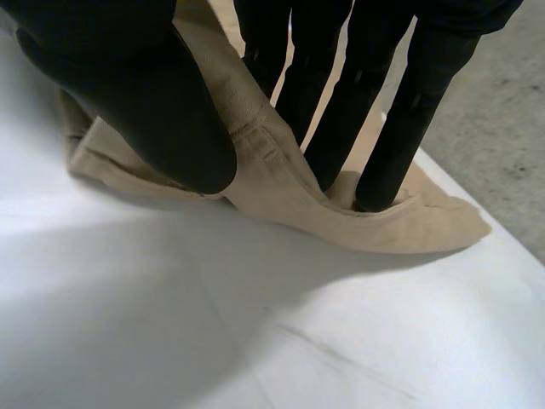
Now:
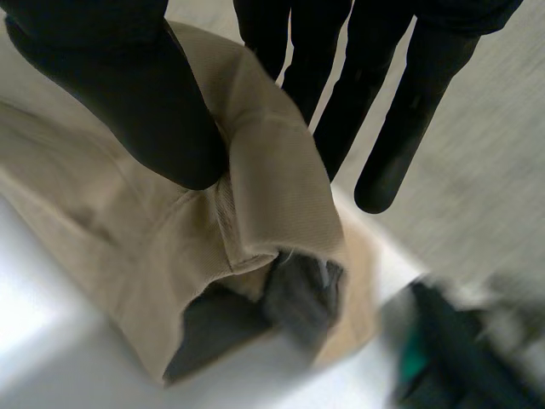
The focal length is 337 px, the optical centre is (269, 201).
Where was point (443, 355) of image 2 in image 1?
out of view
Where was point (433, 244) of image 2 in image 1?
out of view
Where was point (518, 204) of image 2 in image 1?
out of view
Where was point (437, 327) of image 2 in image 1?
out of view
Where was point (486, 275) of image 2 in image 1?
out of view
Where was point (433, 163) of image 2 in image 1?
out of view
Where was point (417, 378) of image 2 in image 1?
out of view
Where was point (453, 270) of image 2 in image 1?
out of view
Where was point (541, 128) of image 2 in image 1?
out of view
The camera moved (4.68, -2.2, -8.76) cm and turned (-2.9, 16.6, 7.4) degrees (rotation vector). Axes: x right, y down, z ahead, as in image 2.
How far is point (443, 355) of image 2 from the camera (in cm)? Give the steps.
Match in image 1: out of view, so can't triangulate
Depth: about 28.8 cm
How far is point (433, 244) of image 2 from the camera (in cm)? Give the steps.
Match in image 1: out of view, so can't triangulate
Depth: about 64.8 cm
